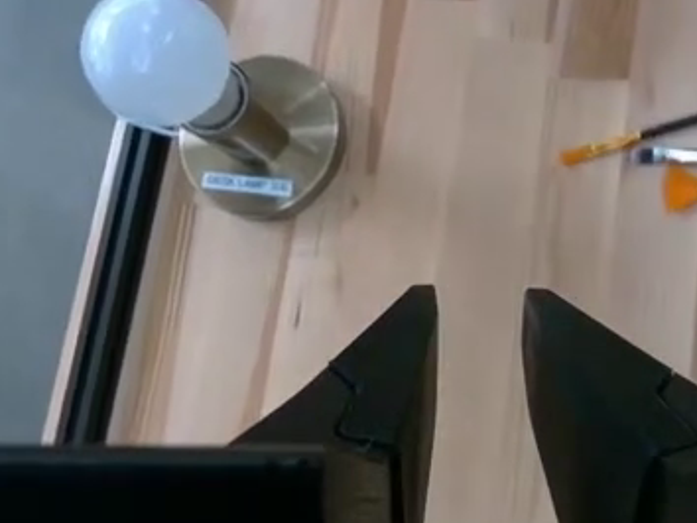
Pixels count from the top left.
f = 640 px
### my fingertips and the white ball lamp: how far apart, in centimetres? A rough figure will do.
20

